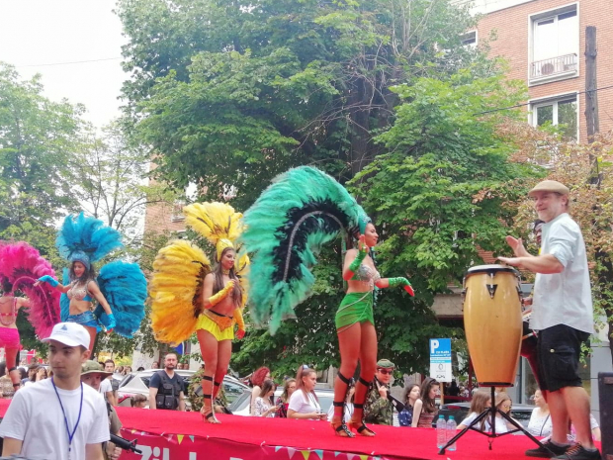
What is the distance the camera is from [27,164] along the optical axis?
26.8 m

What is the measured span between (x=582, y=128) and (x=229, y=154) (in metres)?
10.3

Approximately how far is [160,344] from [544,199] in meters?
21.4

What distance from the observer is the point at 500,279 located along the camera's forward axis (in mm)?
4780

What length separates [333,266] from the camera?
15333mm

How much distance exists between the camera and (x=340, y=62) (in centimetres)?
1652

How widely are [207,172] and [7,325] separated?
25.4 ft

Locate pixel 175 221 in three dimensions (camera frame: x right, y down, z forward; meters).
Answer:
(-4.98, -0.33, 28.40)

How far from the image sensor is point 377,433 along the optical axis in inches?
249

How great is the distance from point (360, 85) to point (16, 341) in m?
10.3

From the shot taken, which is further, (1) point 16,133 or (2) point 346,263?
(1) point 16,133

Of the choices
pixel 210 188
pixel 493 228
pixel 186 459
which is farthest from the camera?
pixel 210 188

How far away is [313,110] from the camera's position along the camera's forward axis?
664 inches

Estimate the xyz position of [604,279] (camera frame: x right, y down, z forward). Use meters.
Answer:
(6.06, 1.00, 14.94)

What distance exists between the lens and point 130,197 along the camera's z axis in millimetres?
25534

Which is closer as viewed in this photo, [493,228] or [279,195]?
[279,195]

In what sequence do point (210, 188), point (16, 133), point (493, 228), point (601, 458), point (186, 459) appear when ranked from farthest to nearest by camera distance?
point (16, 133), point (210, 188), point (493, 228), point (186, 459), point (601, 458)

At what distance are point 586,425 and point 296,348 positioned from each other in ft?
39.6

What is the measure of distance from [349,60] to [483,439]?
1203 cm

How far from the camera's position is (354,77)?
56.1 feet

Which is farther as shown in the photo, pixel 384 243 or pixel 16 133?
pixel 16 133

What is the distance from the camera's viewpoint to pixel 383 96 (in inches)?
674

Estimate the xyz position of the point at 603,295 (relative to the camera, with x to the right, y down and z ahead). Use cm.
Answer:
(606, 133, 1500)
